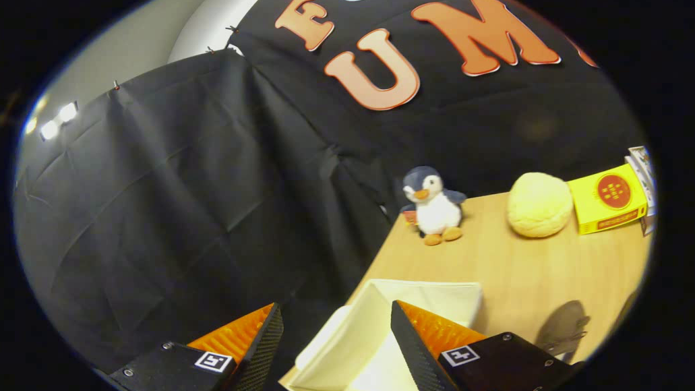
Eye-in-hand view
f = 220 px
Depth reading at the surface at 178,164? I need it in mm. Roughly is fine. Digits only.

631

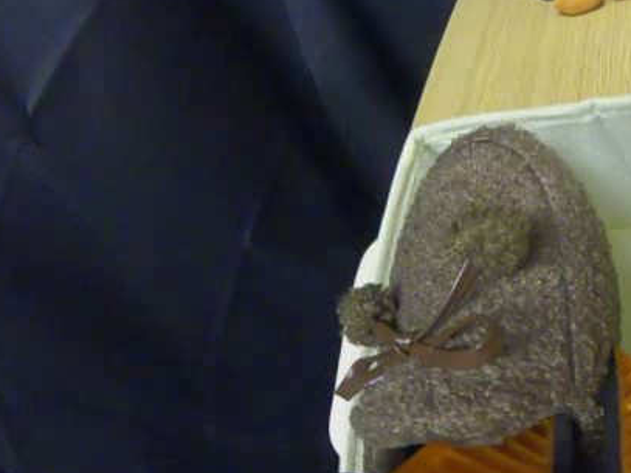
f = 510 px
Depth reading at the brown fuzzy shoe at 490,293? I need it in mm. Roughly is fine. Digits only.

127

